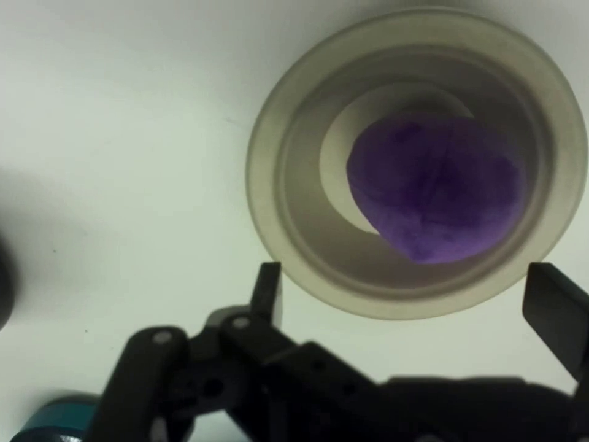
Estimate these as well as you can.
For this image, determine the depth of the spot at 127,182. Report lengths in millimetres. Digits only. 269
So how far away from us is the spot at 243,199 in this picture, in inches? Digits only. 10.6
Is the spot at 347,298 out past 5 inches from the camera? yep
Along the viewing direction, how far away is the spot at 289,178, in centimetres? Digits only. 24.2
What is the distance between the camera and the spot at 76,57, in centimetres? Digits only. 23.8
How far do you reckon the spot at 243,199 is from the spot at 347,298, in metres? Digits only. 0.084
